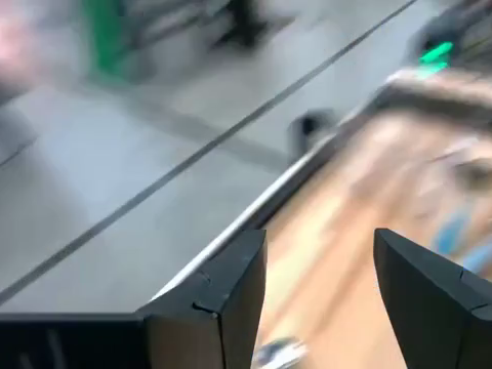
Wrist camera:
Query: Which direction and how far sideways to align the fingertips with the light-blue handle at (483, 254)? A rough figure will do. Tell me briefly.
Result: That's 20cm to the right.
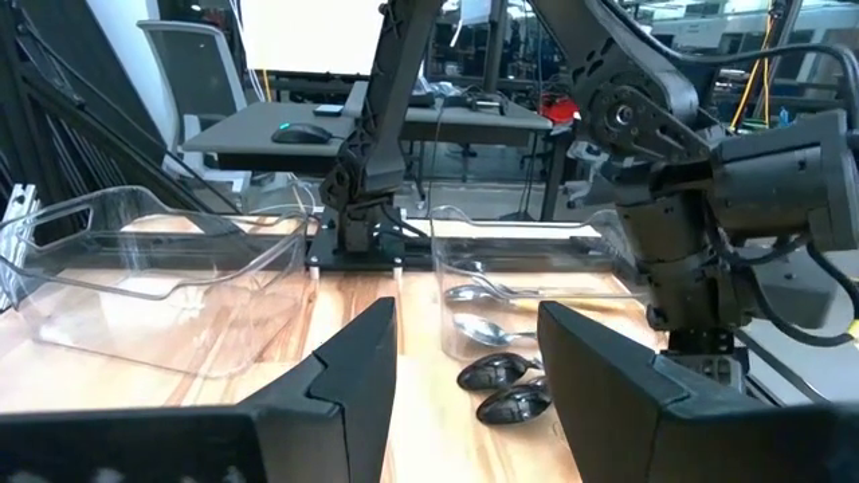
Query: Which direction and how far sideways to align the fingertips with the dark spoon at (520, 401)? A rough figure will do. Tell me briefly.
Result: That's 6cm to the right.
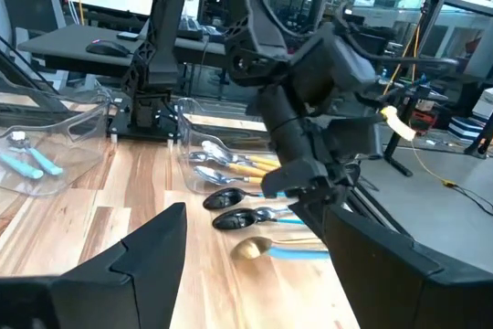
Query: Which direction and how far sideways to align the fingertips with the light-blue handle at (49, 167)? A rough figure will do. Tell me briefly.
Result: That's 27cm to the left.
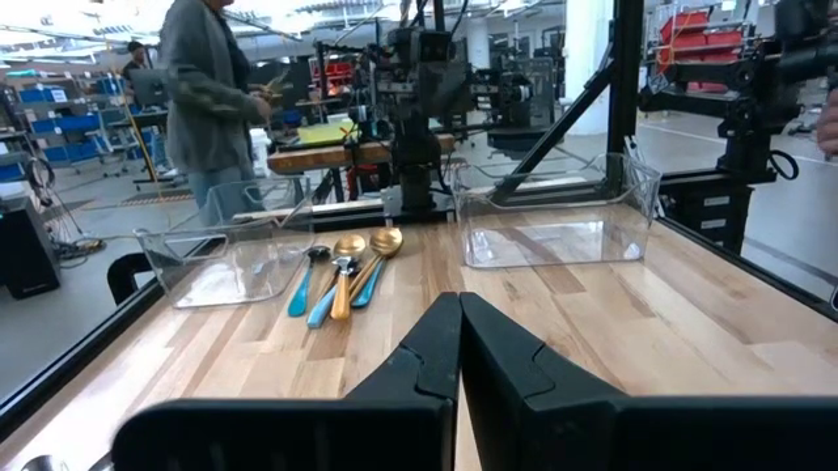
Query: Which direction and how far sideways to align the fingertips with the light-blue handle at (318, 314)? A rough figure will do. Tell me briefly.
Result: That's 13cm to the left.
